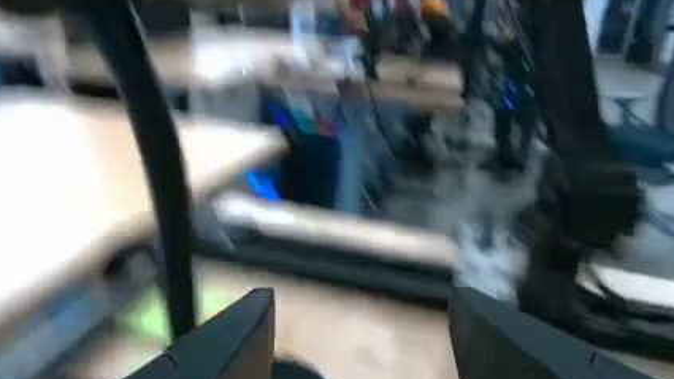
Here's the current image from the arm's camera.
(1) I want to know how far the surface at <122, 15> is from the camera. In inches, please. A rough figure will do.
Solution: 8 inches.
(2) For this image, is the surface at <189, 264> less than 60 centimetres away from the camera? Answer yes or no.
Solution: Yes.
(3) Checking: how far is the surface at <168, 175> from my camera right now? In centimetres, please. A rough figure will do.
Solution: 25 centimetres.
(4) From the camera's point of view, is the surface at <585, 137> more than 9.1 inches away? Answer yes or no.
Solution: Yes.
